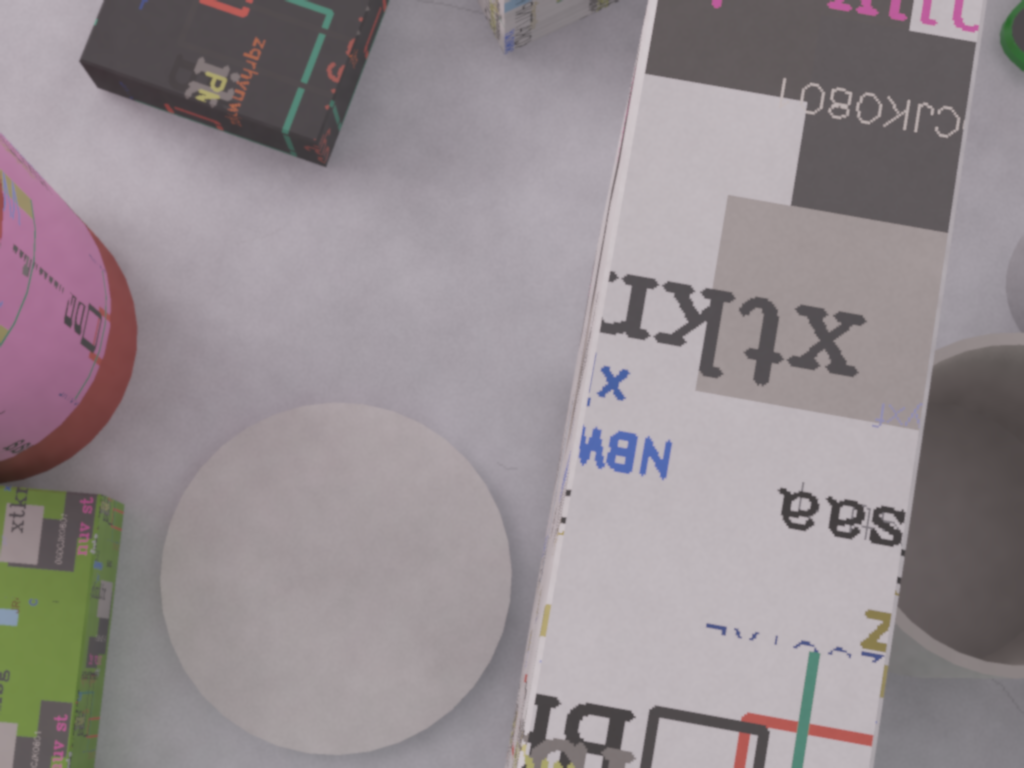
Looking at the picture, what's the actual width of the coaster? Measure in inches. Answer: Approximately 4.0 inches
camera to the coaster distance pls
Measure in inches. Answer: Approximately 22.1 inches
